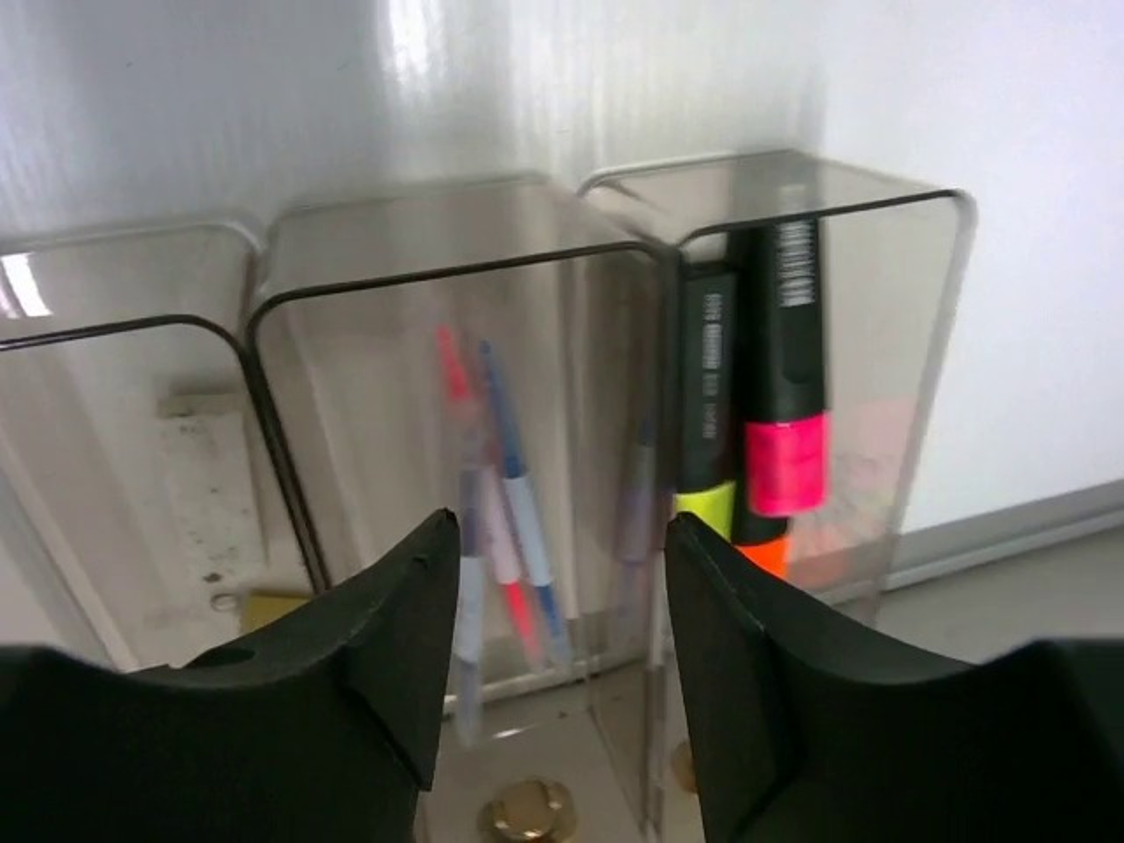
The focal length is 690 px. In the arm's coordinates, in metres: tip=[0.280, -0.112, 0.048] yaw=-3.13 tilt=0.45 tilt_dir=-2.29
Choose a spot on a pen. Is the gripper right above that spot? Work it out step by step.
Pen: at (517, 483)
Where the gripper would land: (491, 390)
Offset right in the picture ~ 0.007 m
Offset up in the picture ~ -0.036 m
Picture right, in the arm's axes = (cos(yaw), sin(yaw)) = (cos(-3.13), sin(-3.13)) = (-1.000, -0.012)
Picture up, in the arm's axes = (-sin(yaw), cos(yaw)) = (0.012, -1.000)
Move = offset right * picture right + offset up * picture up = 0.007 * (-1.000, -0.012) + (-0.036) * (0.012, -1.000) = (-0.007, 0.036) m
New position = tip + move = (0.280, -0.112) + (-0.007, 0.036) = (0.273, -0.076) m
Length of the move = sqrt((-0.007)**2 + 0.036**2) = 0.037 m
Lined up (within 0.02 m)? 0.037 >= 0.02, so no
